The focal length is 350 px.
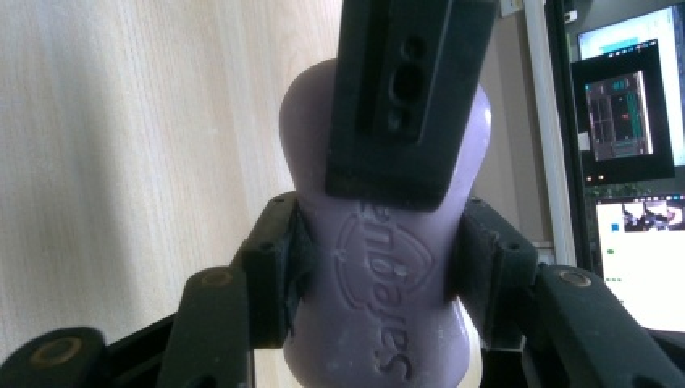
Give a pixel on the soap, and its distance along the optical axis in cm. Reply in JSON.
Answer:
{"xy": [386, 274], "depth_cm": 7.3}

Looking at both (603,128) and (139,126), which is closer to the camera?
(139,126)

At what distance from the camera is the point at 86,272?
0.430 ft

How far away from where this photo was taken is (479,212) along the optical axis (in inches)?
3.12

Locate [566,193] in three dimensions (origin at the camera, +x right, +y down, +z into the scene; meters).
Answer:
(0.785, -0.002, 1.221)

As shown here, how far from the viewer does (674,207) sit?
1.277m

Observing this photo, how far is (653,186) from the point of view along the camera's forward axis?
1.313 meters

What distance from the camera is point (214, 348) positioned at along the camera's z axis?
0.049 meters

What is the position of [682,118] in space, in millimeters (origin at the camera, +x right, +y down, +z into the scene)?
(1269, -279, 1302)

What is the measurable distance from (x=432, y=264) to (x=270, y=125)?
16.9 cm

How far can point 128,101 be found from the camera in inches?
5.84

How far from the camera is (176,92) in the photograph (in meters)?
0.168

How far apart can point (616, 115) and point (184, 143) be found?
171.2 centimetres

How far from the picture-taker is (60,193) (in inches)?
4.97

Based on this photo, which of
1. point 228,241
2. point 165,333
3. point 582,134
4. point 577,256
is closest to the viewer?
point 165,333

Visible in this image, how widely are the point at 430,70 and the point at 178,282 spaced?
0.154m

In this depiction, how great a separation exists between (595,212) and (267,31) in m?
1.590

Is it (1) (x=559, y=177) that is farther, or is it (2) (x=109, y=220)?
(1) (x=559, y=177)
